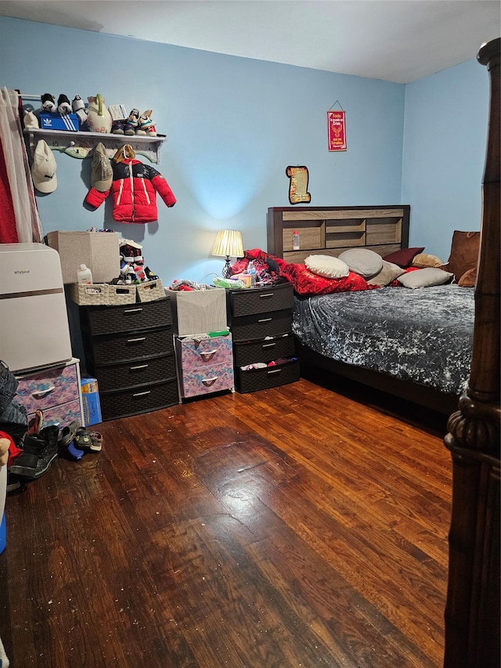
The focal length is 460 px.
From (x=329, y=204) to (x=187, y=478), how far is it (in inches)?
119

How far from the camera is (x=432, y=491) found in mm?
2104

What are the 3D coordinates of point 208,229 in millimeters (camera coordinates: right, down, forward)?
(-343, -853, 3758)

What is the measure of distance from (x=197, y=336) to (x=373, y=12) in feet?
7.92

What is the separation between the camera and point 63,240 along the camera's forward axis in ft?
9.48

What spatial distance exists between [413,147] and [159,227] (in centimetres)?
277

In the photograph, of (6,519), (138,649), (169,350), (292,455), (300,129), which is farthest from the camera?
(300,129)

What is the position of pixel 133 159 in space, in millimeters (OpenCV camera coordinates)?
(-832, -1241, 3262)

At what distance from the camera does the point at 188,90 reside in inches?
137

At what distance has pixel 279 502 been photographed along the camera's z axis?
2068 mm

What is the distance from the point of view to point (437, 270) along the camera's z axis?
3926 mm

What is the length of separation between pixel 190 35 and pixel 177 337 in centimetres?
212

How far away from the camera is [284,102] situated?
392 cm

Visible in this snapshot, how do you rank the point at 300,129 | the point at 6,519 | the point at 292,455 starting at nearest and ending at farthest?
the point at 6,519, the point at 292,455, the point at 300,129

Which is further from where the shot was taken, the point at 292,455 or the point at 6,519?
the point at 292,455

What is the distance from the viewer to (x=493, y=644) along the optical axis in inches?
30.0

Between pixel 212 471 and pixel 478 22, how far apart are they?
11.4 feet

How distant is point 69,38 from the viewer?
3.04m

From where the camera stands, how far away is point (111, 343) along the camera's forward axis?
295 cm

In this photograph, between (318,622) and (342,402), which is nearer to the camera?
(318,622)

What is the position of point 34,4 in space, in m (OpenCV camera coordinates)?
(-1.28, -1.94, 2.71)

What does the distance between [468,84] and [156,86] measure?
2.69 meters

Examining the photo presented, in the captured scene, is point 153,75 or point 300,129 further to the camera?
point 300,129
